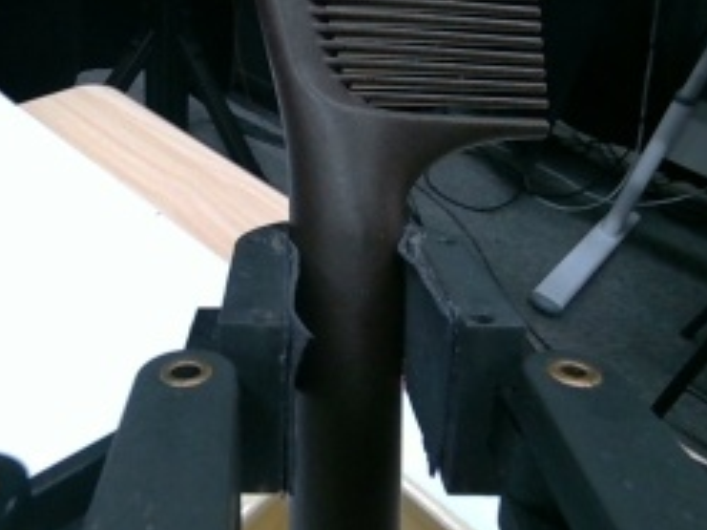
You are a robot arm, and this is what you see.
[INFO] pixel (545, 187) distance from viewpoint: 5.7 ft
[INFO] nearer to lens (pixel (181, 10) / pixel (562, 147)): pixel (181, 10)
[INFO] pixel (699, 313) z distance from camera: 4.3 ft
